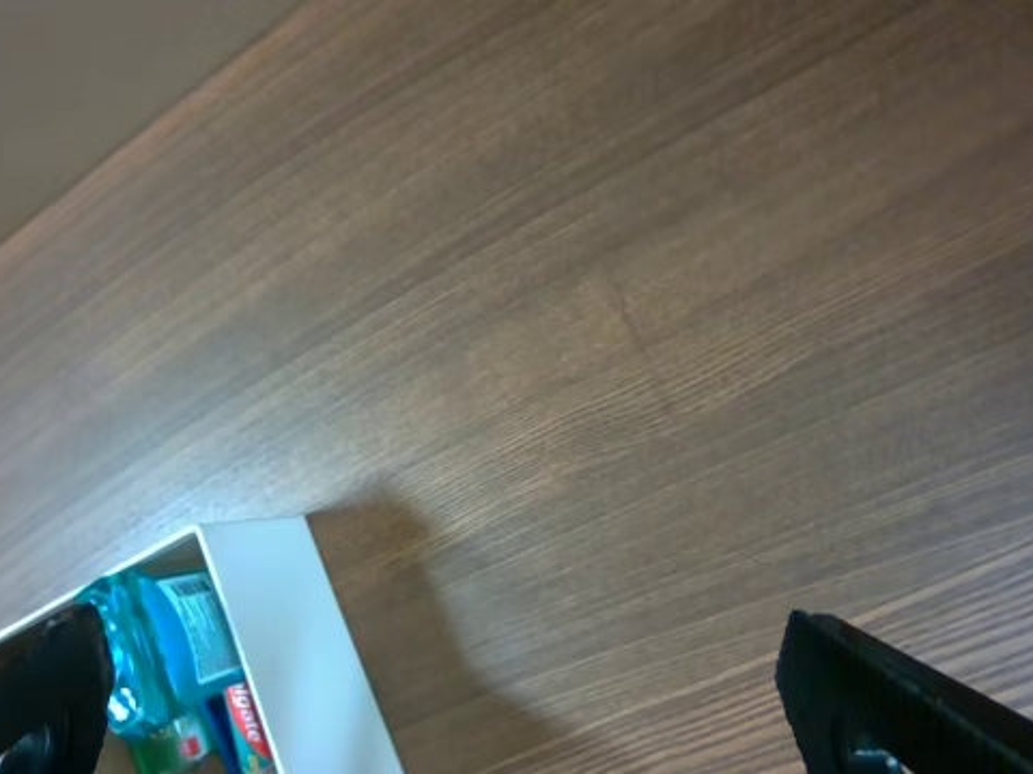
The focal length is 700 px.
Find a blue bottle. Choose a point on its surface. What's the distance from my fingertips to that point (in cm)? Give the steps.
Where the fingertips would meet: pixel (461, 640), depth ≈ 9.5 cm
Blue bottle: pixel (175, 654), depth ≈ 34.0 cm
Forward = object depth − fingertip depth = 34.0 − 9.5 = 24.5 cm
Right of the fingertips ≈ -14.1 cm
Down from the fingertips ≈ 9.8 cm
Straight-line distance = √(forward² + right² + down²) = √(24.5² + (-14.1)² + 9.8²) = 29.9 cm
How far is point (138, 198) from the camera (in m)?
0.522
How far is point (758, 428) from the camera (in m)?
0.361
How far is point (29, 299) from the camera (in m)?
0.548
